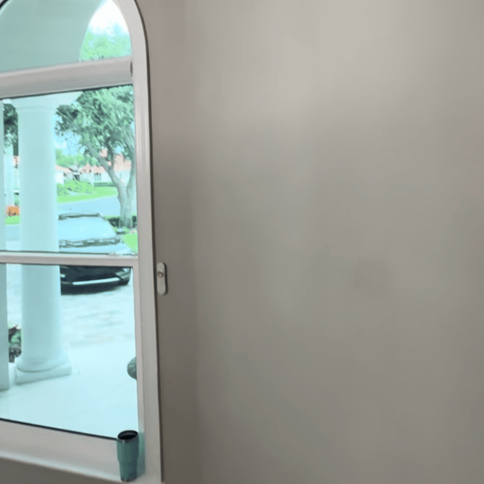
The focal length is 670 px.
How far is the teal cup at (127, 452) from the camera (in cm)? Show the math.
Edge pixels: (127, 429), (127, 481)
Physical size ≈ 17.1 cm
Size in the image = 481 − 429 = 52 px
Distance = focal length × physical size / size in the image = 670 × 17.1 / 52 = 220.3 cm
